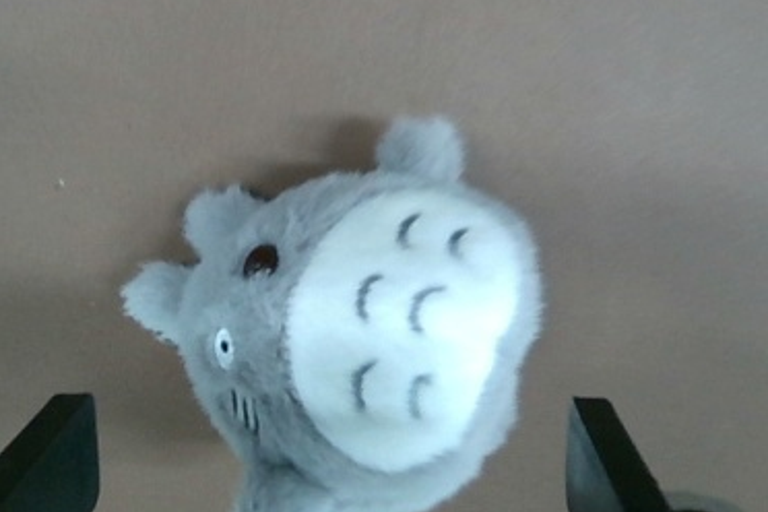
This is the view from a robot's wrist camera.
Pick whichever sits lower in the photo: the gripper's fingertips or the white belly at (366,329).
The gripper's fingertips

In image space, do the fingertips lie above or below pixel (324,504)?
Above

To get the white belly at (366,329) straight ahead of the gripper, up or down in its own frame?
Up

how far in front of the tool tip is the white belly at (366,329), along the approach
Approx. 0.012 meters

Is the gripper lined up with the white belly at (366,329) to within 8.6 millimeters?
No

